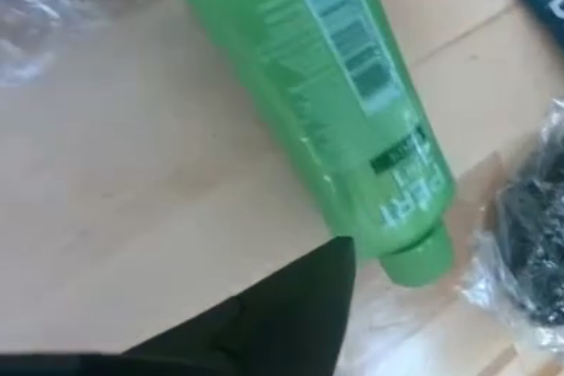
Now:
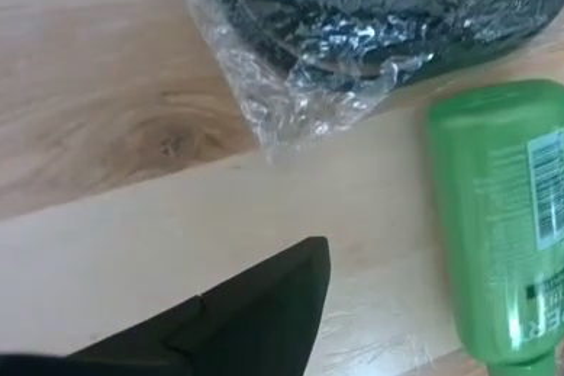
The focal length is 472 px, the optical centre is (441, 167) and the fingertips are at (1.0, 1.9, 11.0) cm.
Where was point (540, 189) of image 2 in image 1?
[340, 42]
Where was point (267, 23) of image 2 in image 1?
out of view
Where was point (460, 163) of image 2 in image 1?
[230, 32]
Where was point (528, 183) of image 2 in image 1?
[321, 37]
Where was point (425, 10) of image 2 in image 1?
out of view
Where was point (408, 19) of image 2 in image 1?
out of view
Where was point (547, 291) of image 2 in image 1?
[397, 161]
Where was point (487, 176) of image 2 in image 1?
[266, 39]
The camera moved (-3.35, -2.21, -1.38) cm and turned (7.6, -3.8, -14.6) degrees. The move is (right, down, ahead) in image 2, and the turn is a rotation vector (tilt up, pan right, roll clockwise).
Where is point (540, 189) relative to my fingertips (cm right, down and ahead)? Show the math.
In image 1: (340, 42)
Lens distortion: small
Corrected for the turn = (340, 42) rotated by (-7.6, 3.8, 14.6) degrees = (400, 91)
Parallax in x = 400 − 540 = -140 px
Pixels from centre = 400 − 441 = -41 px
Depth = (focal length × move right − pixels from centre × move ahead) ÷ parallax = (472 × (-3.35) − (-41) × (-1.38)) ÷ (-140) = (-1581.2 − 56.58) ÷ (-140) = -1637.78 ÷ (-140) = 11.7 cm
Right of the camera = (x − centre x) × depth ÷ focal length = (540 − 441) × 11.7 ÷ 472 = 2.5 cm
Down from the camera = (y − centre y) × depth ÷ focal length = (189 − 167) × 11.7 ÷ 472 = 0.5 cm
Offset = (right, down, depth) − fingertips = (2.5, 0.5, 11.7) − (1.0, 1.9, 11.0) = (1.5, -1.4, 0.7) cm
Is that point where the fingertips would close? maybe
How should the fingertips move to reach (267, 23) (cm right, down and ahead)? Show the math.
In image 1: out of view, so can't triangulate
Estimated depth ≈ 10.1 cm
Right of the camera = (x − centre x) × depth ÷ focal length = (267 − 441) × 10.1 ÷ 472 = -3.7 cm
Down from the camera = (y − centre y) × depth ÷ focal length = (23 − 167) × 10.1 ÷ 472 = -3.1 cm
Offset = (right, down, depth) − fingertips = (-3.7, -3.1, 10.1) − (1.0, 1.9, 11.0) = (-4.7, -5.0, -0.9) cm
Is that point where the fingertips would close? no
